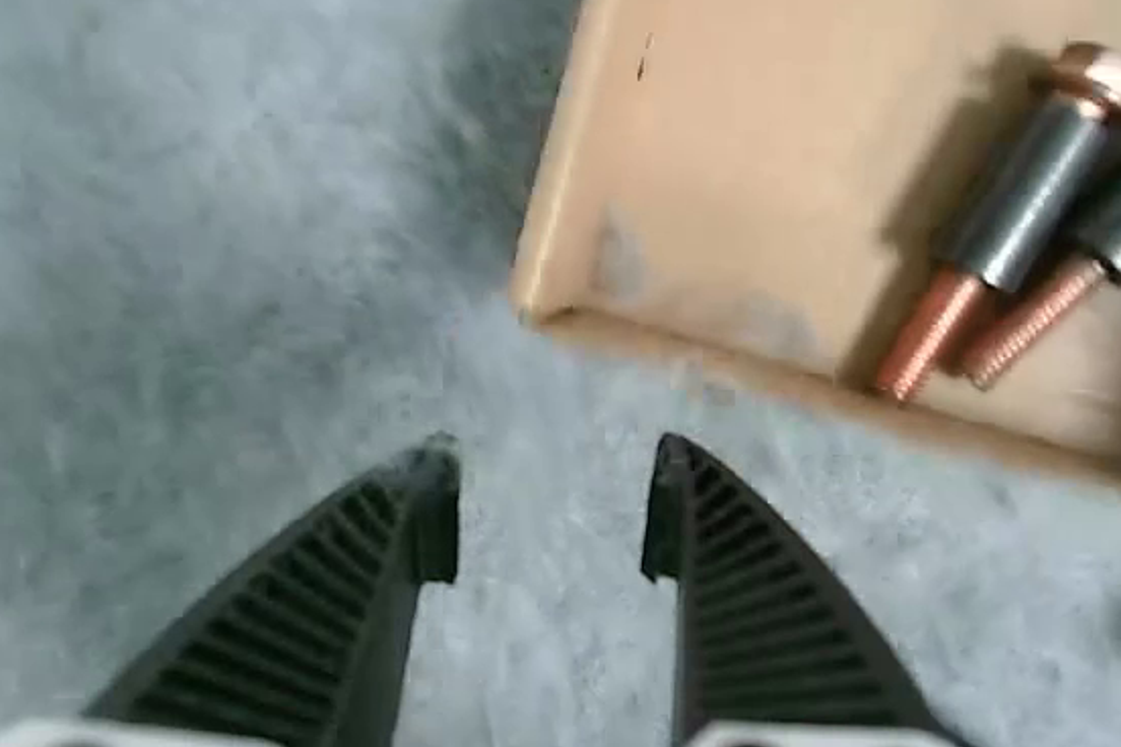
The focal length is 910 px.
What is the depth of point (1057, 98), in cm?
16.8
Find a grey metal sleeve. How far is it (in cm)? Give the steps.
Position in the image: (1002, 232)
Opposite edges: (971, 273), (1081, 108)
Size in the image = sqrt((1081 - 971)^2 + (273 - 108)^2) = 198 px
Physical size: about 3.5 cm
Distance = focal length * physical size / size in the image = 910 * 3.5 / 198 = 16.1 cm
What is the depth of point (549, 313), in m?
0.161
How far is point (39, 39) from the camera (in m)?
0.223
